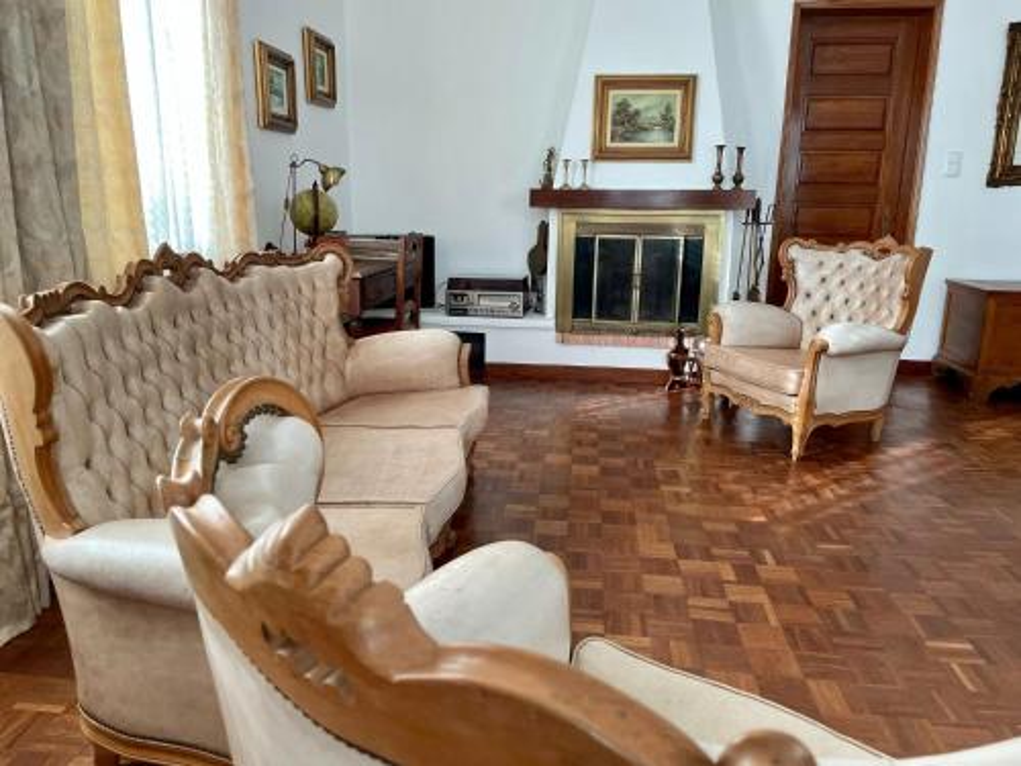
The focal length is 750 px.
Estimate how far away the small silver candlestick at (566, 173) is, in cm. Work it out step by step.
Edge pixels: (566, 158), (565, 188)
Physical size ≈ 19.2 cm
Size in the image = √((566 − 565)² + (188 − 158)²) = 30 px
Depth = focal length × physical size ÷ size in the image = 750 × 19.2 ÷ 30 = 480.0 cm
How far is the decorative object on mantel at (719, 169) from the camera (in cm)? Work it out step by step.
Edge pixels: (719, 144), (717, 190)
Physical size ≈ 27.3 cm
Size in the image = √((719 − 717)² + (190 − 144)²) = 46 px
Depth = focal length × physical size ÷ size in the image = 750 × 27.3 ÷ 46 = 445.1 cm
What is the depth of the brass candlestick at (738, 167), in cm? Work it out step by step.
Edge pixels: (741, 146), (737, 189)
Physical size ≈ 25.8 cm
Size in the image = √((741 − 737)² + (189 − 146)²) = 43 px
Depth = focal length × physical size ÷ size in the image = 750 × 25.8 ÷ 43 = 450.0 cm
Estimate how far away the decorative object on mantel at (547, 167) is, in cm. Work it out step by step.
Edge pixels: (551, 146), (546, 189)
Physical size ≈ 26.6 cm
Size in the image = √((551 − 546)² + (189 − 146)²) = 43 px
Depth = focal length × physical size ÷ size in the image = 750 × 26.6 ÷ 43 = 464.0 cm
